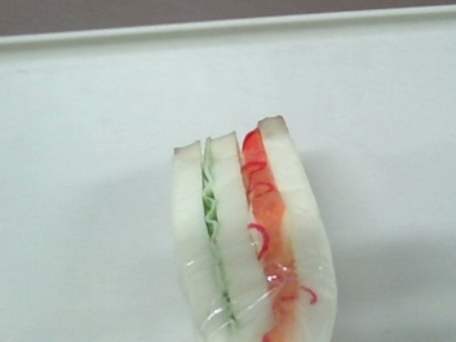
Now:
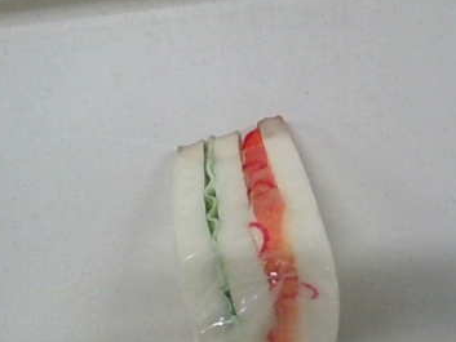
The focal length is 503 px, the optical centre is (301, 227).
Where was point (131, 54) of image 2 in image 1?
[194, 82]
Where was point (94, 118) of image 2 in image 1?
[163, 131]
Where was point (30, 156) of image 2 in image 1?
[111, 159]
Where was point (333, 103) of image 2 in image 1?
[351, 128]
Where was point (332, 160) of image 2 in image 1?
[347, 173]
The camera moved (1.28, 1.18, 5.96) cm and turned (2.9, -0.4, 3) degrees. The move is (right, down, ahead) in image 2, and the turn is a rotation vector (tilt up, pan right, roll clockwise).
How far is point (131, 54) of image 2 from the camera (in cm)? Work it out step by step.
Same point in image 1: (194, 82)
Lens distortion: small
With the camera's turn undone = (194, 82) rotated by (-2.9, 0.4, -3) degrees = (192, 115)
Shift in x = 192 − 131 = 61 px
Pixels from centre = 192 − 301 = -109 px
Depth = (focal length × move right − pixels from centre × move ahead) ÷ shift = (503 × 1.28 − (-109) × 5.96) ÷ 61 = (643.84 − (-649.64)) ÷ 61 = 1293.48 ÷ 61 = 21.2 cm
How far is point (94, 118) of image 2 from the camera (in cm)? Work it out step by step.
Same point in image 1: (163, 131)
Lens distortion: small
With the camera's turn undone = (163, 131) rotated by (-2.9, 0.4, -3) degrees = (164, 164)
Shift in x = 164 − 94 = 70 px
Pixels from centre = 164 − 301 = -137 px
Depth = (focal length × move right − pixels from centre × move ahead) ÷ shift = (503 × 1.28 − (-137) × 5.96) ÷ 70 = (643.84 − (-816.52)) ÷ 70 = 1460.36 ÷ 70 = 20.9 cm
